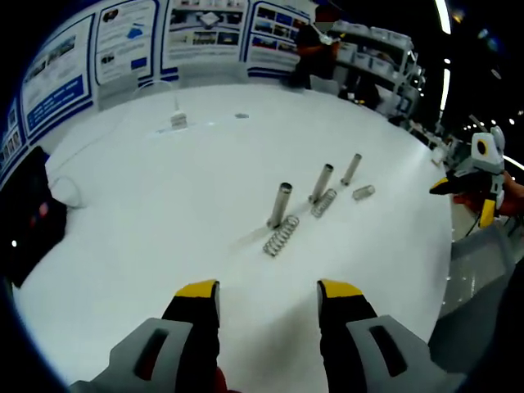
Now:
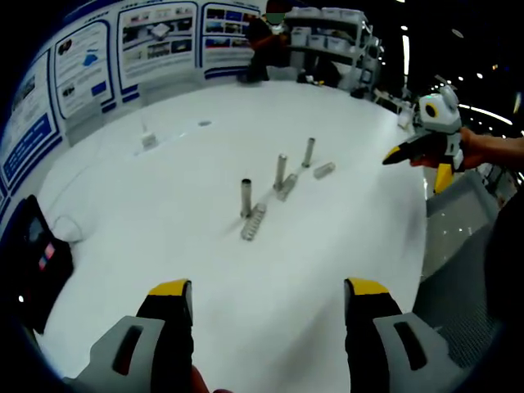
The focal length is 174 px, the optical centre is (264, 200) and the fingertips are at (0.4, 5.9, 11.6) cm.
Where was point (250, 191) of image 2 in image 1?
[288, 198]
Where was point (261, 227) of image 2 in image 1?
[289, 243]
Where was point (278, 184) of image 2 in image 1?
[315, 198]
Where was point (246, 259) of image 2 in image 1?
[266, 276]
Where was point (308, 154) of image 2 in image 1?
[350, 171]
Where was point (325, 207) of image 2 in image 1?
[360, 234]
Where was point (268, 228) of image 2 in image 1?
[296, 244]
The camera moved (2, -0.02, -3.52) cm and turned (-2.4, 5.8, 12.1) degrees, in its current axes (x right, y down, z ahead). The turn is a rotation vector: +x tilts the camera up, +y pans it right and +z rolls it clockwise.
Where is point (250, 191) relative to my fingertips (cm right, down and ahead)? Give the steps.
Same point in image 1: (288, 198)
Lens distortion: small
With the camera's turn undone = (288, 198) rotated by (2.4, -5.8, -12.1) degrees = (269, 188)
Shift in x = 269 - 250 = 19 px
Pixels from centre = 269 - 264 = 5 px
Depth = (focal length · move right - pixels from centre · move ahead) / shift = (174 · 2 - 5 · (-3.52)) / 19 = (348 - (-17.6)) / 19 = 365.6 / 19 = 19.2 cm
Right of the camera = (x - centre x) · depth / focal length = (250 - 264) · 19.2 / 174 = -1.5 cm
Down from the camera = (y - centre y) · depth / focal length = (191 - 200) · 19.2 / 174 = -1.0 cm
Offset = (right, down, depth) - fingertips = (-1.5, -1.0, 19.2) - (0.4, 5.9, 11.6) = (-1.9, -6.9, 7.6) cm
Between the fingers? no
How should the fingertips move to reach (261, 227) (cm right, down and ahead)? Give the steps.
Same point in image 1: (289, 243)
Lens distortion: small
With the camera's turn undone = (289, 243) rotated by (2.4, -5.8, -12.1) degrees = (279, 231)
Shift in x = 279 - 261 = 18 px
Pixels from centre = 279 - 264 = 15 px
Depth = (focal length · move right - pixels from centre · move ahead) / shift = (174 · 2 - 15 · (-3.52)) / 18 = (348 - (-52.8)) / 18 = 400.8 / 18 = 22.3 cm
Right of the camera = (x - centre x) · depth / focal length = (261 - 264) · 22.3 / 174 = -0.4 cm
Down from the camera = (y - centre y) · depth / focal length = (227 - 200) · 22.3 / 174 = 3.5 cm
Offset = (right, down, depth) - fingertips = (-0.4, 3.5, 22.3) - (0.4, 5.9, 11.6) = (-0.8, -2.4, 10.7) cm
Between the fingers? no
